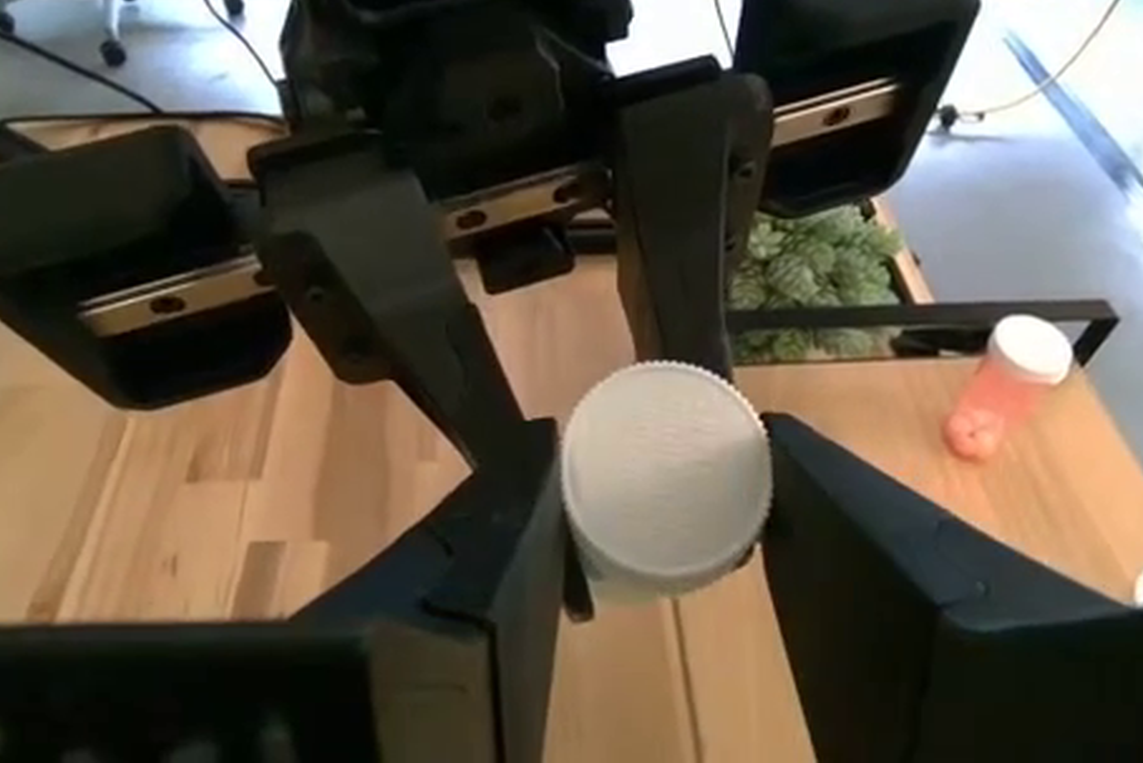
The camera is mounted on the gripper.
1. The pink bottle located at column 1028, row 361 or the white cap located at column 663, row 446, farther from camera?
I'd go with the pink bottle.
